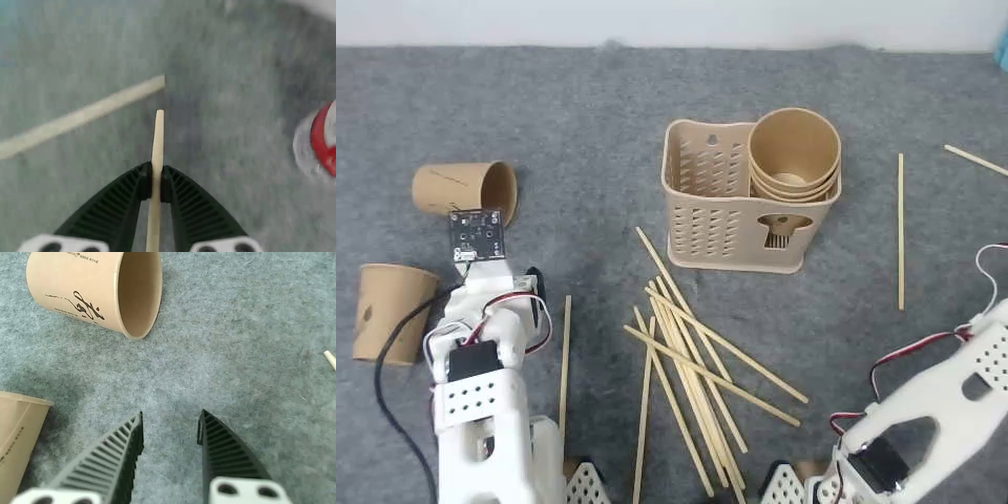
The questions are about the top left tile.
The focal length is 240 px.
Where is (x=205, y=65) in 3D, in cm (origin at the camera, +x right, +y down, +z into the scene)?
(2.8, -5.3, 20.5)

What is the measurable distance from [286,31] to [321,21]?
0.105ft

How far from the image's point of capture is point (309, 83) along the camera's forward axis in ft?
0.622

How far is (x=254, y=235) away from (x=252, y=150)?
6.0 cm

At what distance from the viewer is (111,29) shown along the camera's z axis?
22.5cm

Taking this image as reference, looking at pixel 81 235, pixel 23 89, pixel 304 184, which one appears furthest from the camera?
pixel 23 89

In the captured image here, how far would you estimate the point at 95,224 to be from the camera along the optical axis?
0.277ft

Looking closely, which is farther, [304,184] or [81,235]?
[304,184]

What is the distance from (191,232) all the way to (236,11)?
20.0 centimetres

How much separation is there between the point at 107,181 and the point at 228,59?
143 millimetres

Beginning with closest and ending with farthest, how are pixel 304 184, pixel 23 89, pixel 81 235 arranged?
pixel 81 235
pixel 304 184
pixel 23 89

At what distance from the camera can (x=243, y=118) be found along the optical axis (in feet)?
0.620

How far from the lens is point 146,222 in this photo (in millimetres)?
173

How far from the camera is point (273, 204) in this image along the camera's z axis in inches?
6.73

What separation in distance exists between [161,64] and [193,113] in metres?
0.054

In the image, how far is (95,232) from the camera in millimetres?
81

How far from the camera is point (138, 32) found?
22.1 centimetres

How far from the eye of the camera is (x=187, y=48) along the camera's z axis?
8.31 inches

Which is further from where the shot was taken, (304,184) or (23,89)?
(23,89)

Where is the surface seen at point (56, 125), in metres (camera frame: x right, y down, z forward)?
(-0.099, -0.001, 0.203)

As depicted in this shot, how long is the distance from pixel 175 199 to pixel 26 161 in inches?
6.08

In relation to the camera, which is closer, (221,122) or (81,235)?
(81,235)

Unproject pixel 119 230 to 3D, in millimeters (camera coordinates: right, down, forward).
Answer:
(-19, 36, 82)
